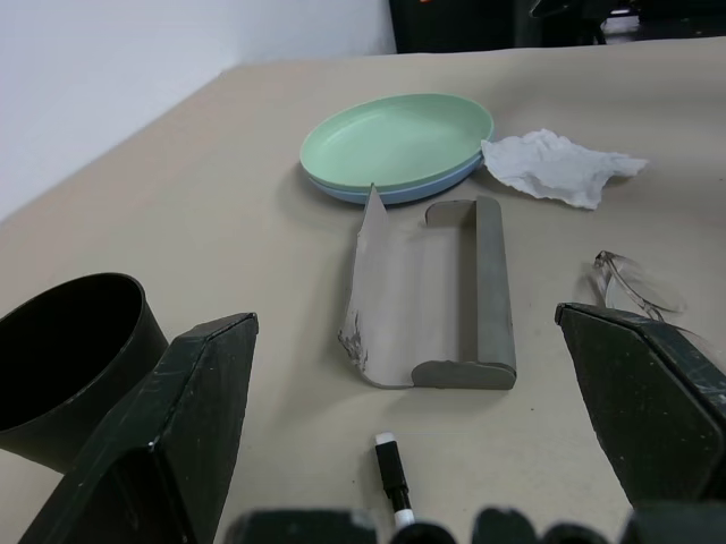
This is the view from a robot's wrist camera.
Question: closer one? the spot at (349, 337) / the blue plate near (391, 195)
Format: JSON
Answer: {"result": "spot at (349, 337)"}

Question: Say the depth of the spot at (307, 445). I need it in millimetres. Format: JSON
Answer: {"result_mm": 232}

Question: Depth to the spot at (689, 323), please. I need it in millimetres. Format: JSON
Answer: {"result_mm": 243}

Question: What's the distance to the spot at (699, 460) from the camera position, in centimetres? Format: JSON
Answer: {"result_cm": 6.2}

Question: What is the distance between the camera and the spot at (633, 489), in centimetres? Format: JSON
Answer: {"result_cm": 7.8}

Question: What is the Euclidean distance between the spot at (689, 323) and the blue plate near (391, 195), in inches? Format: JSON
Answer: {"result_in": 8.4}

